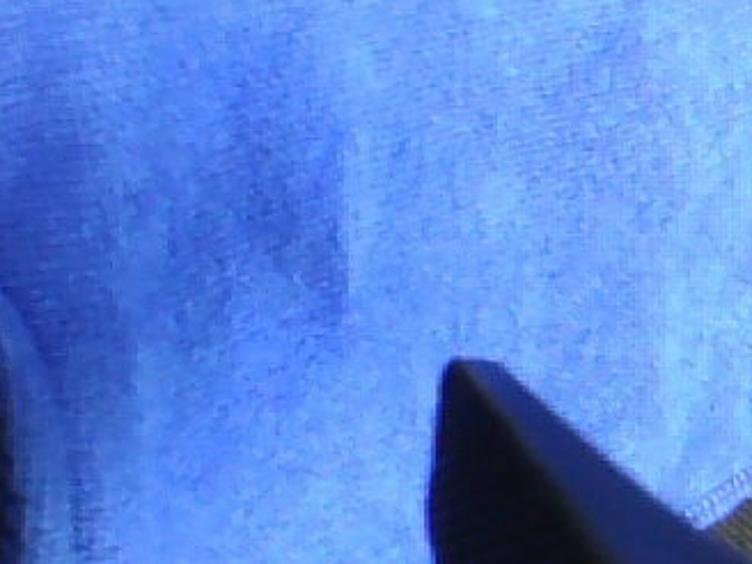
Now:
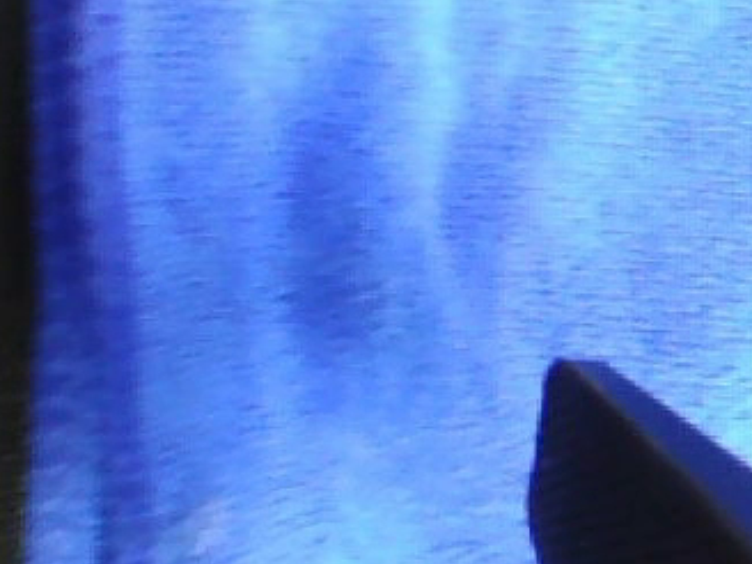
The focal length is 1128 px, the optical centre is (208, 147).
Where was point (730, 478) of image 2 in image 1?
on the gripper
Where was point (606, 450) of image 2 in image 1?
on the gripper
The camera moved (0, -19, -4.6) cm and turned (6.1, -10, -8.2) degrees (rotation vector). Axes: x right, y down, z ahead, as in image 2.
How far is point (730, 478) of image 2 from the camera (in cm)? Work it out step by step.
Same point in image 1: it moves with the camera, so can't triangulate
Estimated depth ≈ 9.3 cm
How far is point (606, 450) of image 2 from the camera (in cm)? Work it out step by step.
Same point in image 1: it moves with the camera, so can't triangulate
Estimated depth ≈ 10.3 cm
